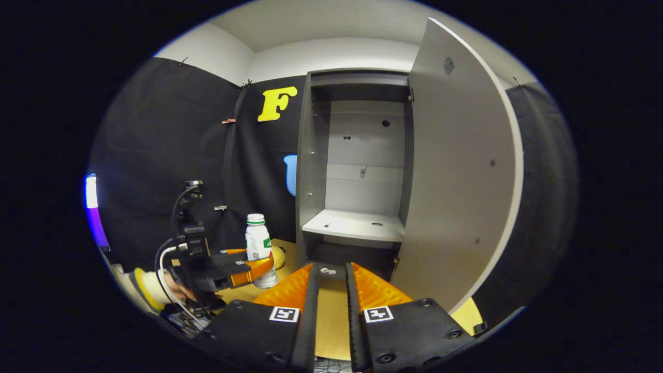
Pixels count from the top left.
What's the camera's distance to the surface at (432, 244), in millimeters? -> 279 mm.
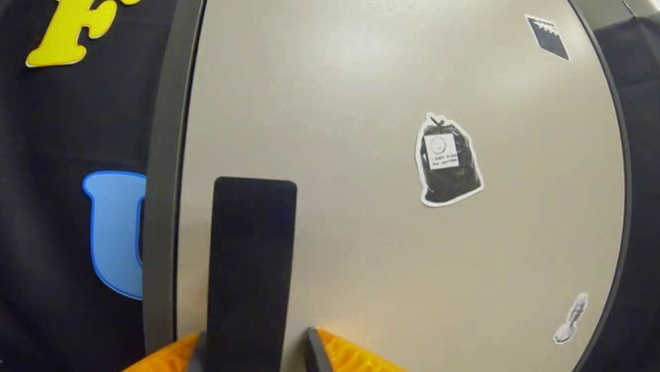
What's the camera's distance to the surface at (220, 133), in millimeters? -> 146 mm.
